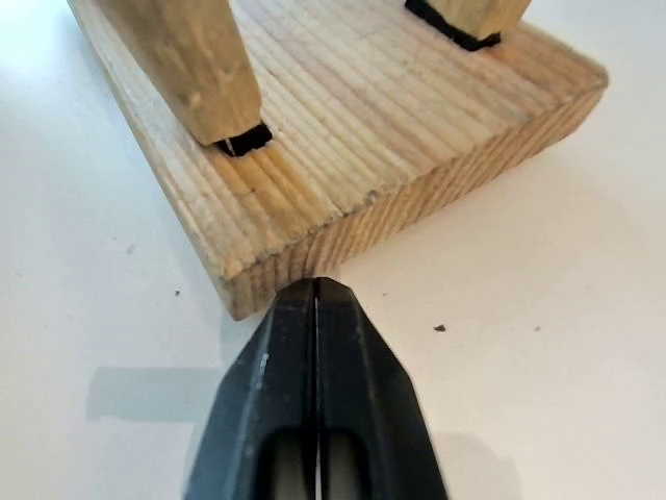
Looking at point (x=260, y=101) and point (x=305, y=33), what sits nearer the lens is point (x=260, y=101).
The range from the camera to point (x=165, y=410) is 9.9 cm.
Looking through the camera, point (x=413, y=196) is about 9.9 cm away.
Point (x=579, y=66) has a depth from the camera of 11.3 cm.
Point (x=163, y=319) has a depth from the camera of 11.1 cm.
